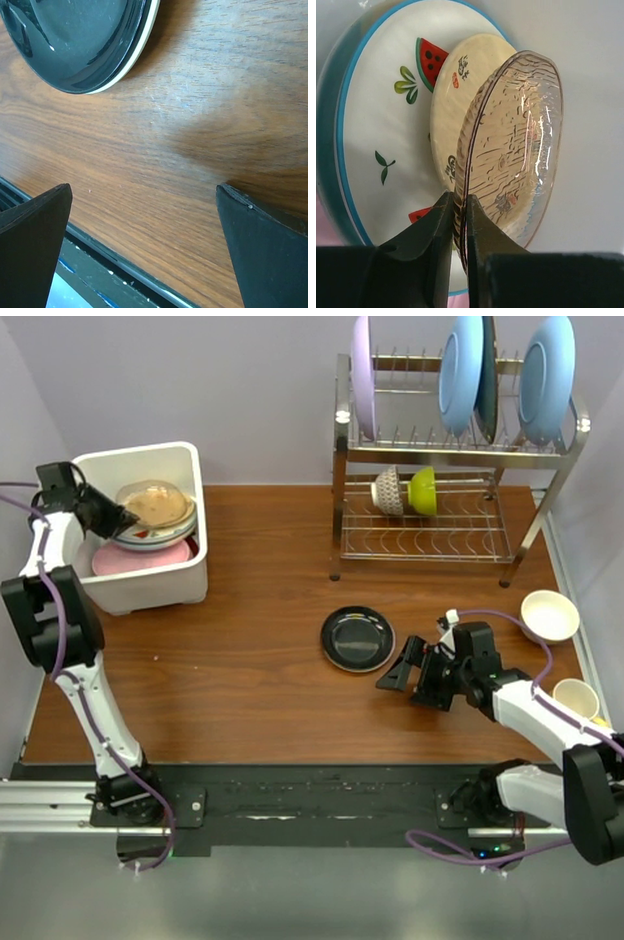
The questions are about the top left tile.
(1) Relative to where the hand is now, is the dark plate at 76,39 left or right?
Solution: Left.
